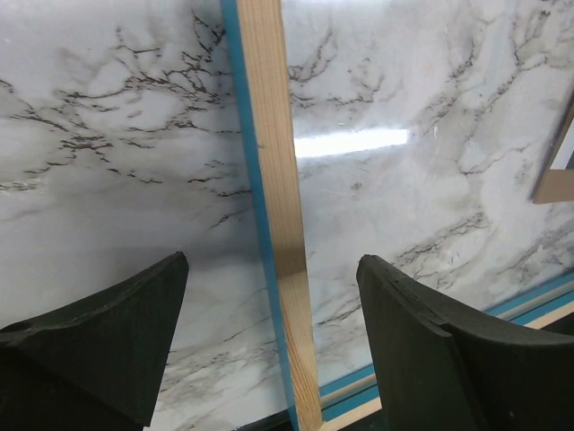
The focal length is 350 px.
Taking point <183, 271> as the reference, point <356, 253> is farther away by 2 inches.
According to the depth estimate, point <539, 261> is 11 inches from the camera.
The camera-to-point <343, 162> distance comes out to 6 inches.
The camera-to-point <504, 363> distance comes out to 2 inches.
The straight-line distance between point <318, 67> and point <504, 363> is 5 inches.
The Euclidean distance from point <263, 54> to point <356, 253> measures 5 inches.
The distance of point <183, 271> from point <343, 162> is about 3 inches.
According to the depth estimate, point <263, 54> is 5 inches from the camera.
